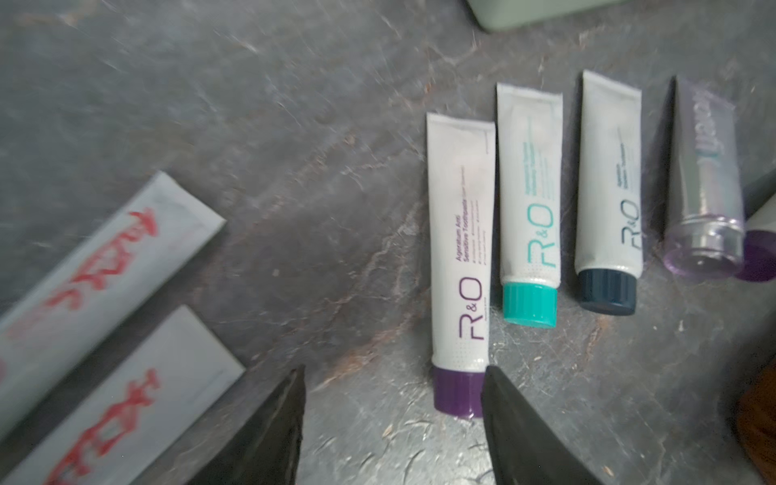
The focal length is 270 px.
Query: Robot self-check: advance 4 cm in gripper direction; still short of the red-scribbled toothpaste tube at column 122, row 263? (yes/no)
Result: yes
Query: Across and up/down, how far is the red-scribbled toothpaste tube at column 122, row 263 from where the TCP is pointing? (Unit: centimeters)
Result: left 13.8 cm and up 1.3 cm
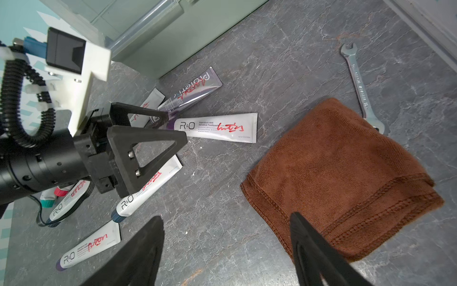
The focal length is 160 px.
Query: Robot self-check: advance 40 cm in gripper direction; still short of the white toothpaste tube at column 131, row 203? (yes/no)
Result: no
